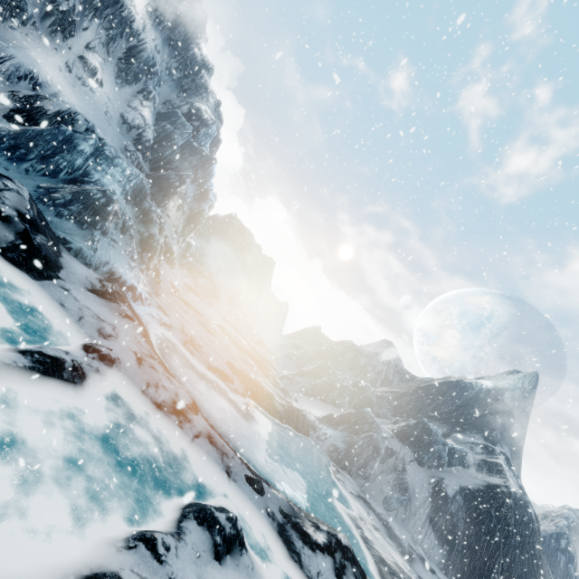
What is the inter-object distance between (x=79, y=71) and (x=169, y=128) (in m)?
9.69

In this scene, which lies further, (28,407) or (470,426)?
(470,426)

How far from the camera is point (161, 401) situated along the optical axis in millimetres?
8695

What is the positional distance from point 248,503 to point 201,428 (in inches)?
100

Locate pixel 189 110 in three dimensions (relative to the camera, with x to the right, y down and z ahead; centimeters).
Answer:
(-1234, -2206, 3575)

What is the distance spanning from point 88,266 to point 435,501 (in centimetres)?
3477

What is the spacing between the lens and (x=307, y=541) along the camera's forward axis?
28.0 ft

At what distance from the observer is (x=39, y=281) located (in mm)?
8648

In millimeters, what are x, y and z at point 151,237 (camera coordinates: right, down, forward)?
(-9077, -3422, 19047)

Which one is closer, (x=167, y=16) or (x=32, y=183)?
(x=32, y=183)

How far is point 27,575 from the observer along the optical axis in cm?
337

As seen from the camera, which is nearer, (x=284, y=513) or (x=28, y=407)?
(x=28, y=407)

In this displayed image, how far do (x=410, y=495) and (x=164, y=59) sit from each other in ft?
178

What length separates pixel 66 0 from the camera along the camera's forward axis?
2077cm

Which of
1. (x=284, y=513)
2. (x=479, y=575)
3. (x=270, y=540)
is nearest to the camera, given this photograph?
(x=270, y=540)

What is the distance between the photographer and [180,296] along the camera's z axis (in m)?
27.8

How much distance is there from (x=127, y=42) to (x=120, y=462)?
3733 cm

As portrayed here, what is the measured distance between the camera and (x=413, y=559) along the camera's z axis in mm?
18969

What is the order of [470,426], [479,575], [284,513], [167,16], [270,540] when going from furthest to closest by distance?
[470,426]
[167,16]
[479,575]
[284,513]
[270,540]

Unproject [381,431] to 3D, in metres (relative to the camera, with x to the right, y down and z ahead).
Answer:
(10.02, 15.44, 31.58)

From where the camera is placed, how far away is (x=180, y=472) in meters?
7.33

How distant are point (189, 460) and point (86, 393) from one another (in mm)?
3267

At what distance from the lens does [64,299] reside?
890 centimetres
